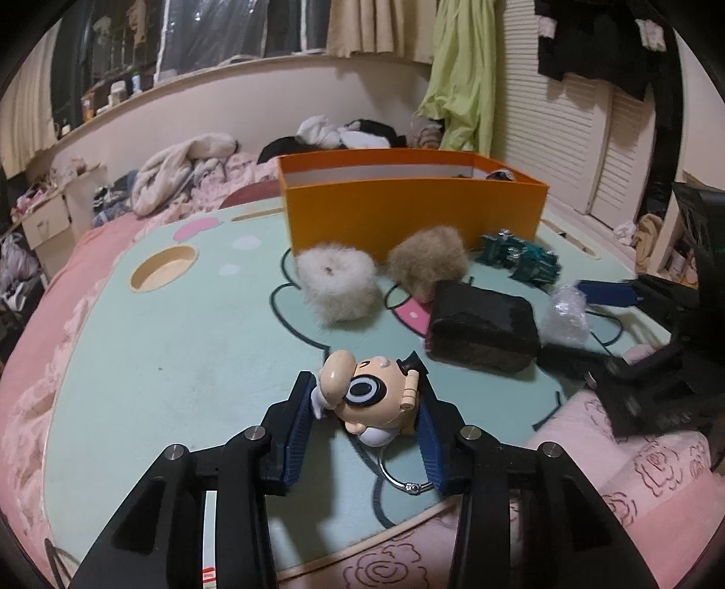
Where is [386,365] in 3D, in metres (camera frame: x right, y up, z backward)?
(0.008, -0.020, -0.097)

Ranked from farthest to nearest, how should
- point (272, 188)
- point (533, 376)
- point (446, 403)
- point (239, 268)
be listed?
point (272, 188) > point (239, 268) > point (533, 376) > point (446, 403)

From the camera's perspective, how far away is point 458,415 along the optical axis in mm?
83

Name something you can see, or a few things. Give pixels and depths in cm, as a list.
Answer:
- brown fur ball (428,261): 14.6 cm
- mint cartoon-print table (159,354): 13.8 cm
- white fur ball (338,286): 14.6 cm
- cartoon figure keychain (369,397): 8.9 cm

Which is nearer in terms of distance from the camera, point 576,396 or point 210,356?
point 576,396

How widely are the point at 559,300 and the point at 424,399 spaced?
11.5 cm

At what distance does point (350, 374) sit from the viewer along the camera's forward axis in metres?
0.095

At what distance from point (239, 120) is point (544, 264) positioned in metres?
1.353

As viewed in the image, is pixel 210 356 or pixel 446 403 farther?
pixel 210 356

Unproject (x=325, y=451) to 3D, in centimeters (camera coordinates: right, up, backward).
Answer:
(-1.5, -5.9, -10.4)

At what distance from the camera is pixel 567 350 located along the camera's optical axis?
0.115m

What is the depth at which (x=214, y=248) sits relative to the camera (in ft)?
0.762

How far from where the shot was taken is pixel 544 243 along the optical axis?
0.836 feet

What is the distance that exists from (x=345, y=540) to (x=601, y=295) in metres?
0.239

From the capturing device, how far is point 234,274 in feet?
0.654

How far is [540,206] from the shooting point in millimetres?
206

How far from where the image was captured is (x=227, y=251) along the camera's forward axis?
227 mm

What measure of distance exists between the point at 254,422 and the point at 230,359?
0.042 metres
